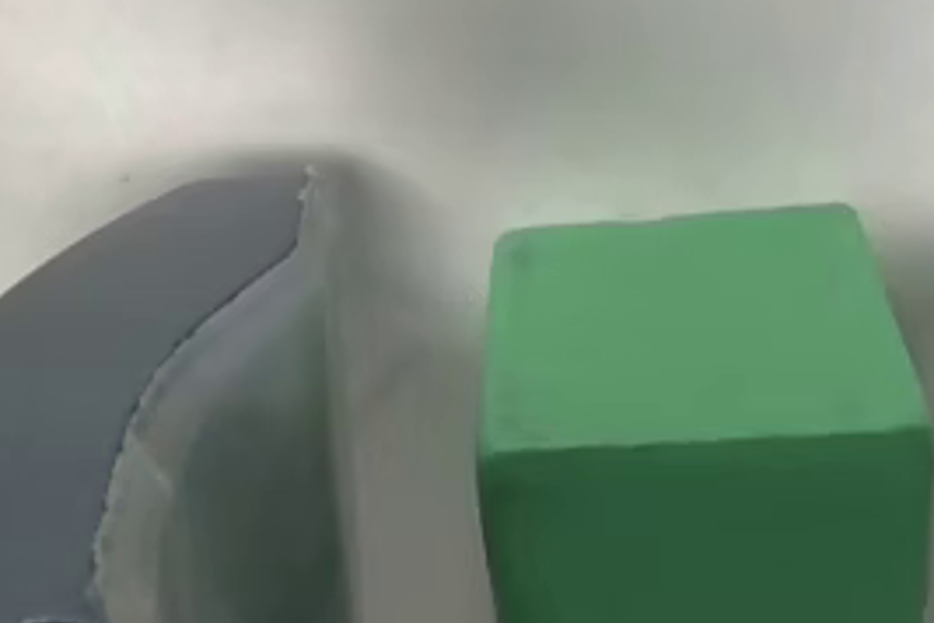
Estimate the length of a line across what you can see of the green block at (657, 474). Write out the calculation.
Real size ≈ 3.7 cm
Edge pixels: (480, 474), (932, 474)
Apparent size = 932 - 480 = 452 px
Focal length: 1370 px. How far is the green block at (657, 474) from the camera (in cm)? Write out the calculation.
Depth = focal length · real size / apparent size = 1370 · 3.7 / 452 = 11.2 cm
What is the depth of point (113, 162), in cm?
16.0
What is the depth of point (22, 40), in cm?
15.3
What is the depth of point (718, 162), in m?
0.149
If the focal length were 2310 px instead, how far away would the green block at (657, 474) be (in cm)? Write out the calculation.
Depth = focal length · real size / apparent size = 2310 · 3.7 / 452 = 18.9 cm
